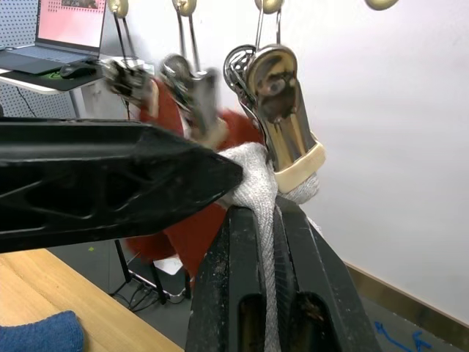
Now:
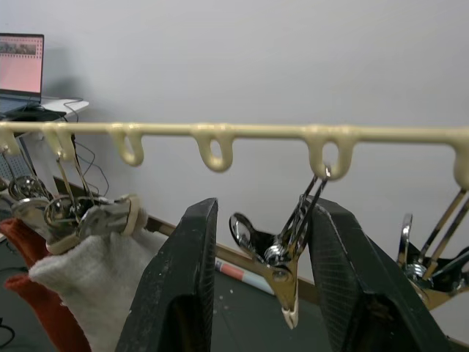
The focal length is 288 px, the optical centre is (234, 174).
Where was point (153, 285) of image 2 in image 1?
on the gripper
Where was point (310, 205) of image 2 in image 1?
on the gripper
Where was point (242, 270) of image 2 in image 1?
hidden
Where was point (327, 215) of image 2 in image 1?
on the gripper
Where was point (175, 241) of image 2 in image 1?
on the gripper
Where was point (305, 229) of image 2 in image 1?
on the gripper
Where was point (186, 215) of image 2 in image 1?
on the gripper
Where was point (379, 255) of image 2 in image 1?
on the gripper
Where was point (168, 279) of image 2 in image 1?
on the gripper
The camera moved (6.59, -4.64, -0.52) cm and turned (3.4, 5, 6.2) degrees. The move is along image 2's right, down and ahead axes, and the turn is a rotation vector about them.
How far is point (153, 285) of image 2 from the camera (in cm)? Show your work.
In image 1: it moves with the camera, so can't triangulate
Depth by eye ~ 6.3 cm
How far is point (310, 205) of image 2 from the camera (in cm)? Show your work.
In image 1: it moves with the camera, so can't triangulate
Depth by eye ~ 9.1 cm
